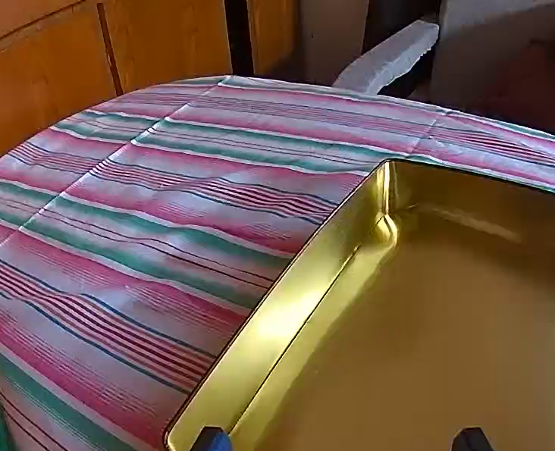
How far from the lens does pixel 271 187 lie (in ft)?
1.410

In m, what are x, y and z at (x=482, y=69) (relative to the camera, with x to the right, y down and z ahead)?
(0.435, -0.364, 0.924)

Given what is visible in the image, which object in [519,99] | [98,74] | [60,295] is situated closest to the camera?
[60,295]

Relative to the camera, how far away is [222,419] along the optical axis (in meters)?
0.225

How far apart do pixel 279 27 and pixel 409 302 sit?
1151mm

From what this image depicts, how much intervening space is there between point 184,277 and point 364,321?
0.140 m

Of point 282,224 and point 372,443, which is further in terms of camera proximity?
point 282,224

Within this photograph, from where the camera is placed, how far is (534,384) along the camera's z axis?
231mm

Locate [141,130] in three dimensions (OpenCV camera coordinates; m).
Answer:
(-0.177, -0.126, 0.581)

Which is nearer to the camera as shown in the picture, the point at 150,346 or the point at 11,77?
the point at 150,346

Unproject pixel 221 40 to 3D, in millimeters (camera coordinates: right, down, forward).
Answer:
(-148, -467, 1103)

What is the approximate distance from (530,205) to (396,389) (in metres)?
0.177

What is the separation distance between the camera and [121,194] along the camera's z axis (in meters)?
0.461

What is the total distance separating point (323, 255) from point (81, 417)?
187mm

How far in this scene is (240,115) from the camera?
572 mm

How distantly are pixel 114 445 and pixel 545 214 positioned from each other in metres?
0.334

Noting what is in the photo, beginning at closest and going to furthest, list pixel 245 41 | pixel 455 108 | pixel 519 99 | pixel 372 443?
pixel 372 443
pixel 519 99
pixel 455 108
pixel 245 41

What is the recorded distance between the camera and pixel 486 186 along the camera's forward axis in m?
0.328

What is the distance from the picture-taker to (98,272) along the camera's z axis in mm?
365

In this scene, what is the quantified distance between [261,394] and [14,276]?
10.82 inches

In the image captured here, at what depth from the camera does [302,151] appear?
47.8 centimetres

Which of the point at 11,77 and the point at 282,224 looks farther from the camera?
the point at 11,77

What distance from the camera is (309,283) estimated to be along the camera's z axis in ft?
0.944
